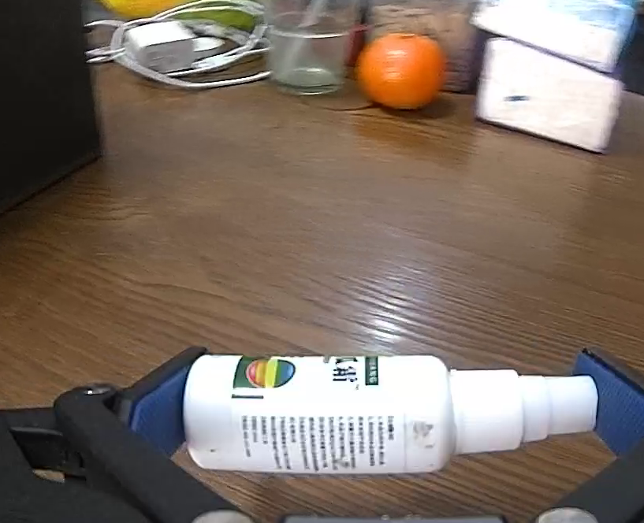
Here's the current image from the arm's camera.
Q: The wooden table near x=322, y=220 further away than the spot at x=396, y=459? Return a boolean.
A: True
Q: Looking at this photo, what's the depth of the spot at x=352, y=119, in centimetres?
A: Looks like 41.6 centimetres.
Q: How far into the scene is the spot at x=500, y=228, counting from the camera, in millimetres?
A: The camera is 314 millimetres from the spot at x=500, y=228.
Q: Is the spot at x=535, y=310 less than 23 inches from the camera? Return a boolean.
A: True
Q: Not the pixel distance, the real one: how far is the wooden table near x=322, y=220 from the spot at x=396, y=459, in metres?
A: It's about 0.203 metres.
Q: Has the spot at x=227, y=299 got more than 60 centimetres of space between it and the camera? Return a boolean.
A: False
